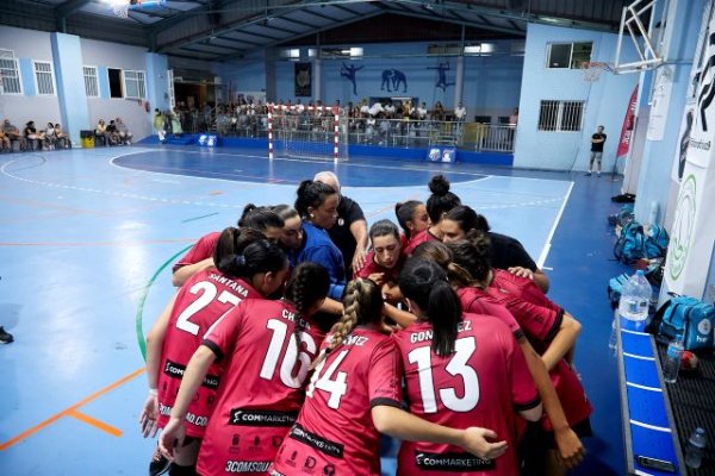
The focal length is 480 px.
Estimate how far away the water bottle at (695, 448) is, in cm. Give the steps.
Edges: (699, 426), (692, 469)
Real size ≈ 27.0 cm
Size in the image = √((699 − 692)² + (469 − 426)²) = 44 px
Depth = focal length × real size ÷ size in the image = 480 × 27.0 ÷ 44 = 294.5 cm
